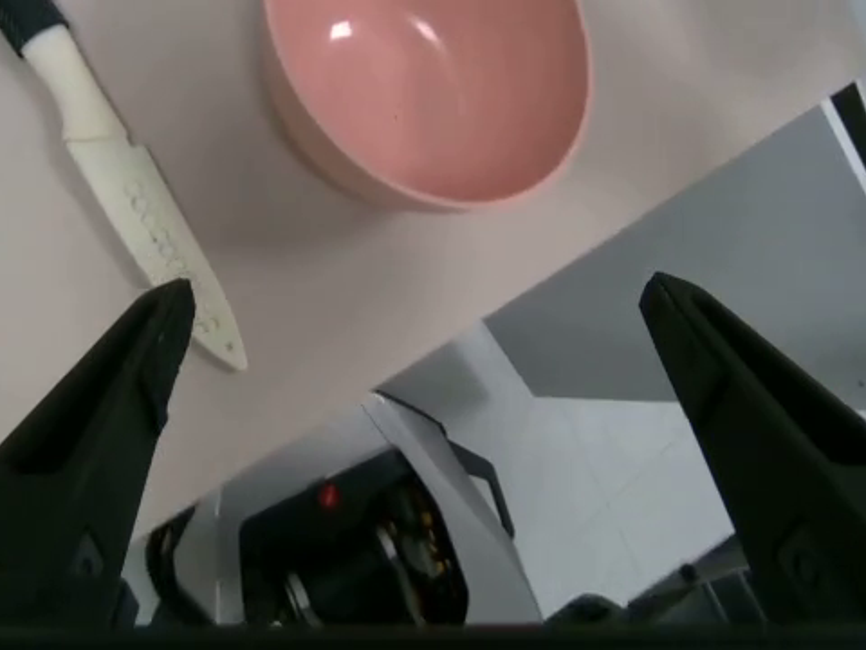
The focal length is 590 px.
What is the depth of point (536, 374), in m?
1.123
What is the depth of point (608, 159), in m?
0.363
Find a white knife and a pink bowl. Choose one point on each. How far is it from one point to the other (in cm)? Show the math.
White knife: pixel (130, 199), depth: about 23.9 cm
Pink bowl: pixel (426, 82), depth: about 29.2 cm
Gap in the image plane: about 14.4 cm
Depth gap = 29.2 - 23.9 = 5.3 cm
Distance = sqrt(gap in the image plane^2 + depth gap^2) = sqrt(14.4^2 + 5.3^2) = 15.3 cm
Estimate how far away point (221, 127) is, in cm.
26.4
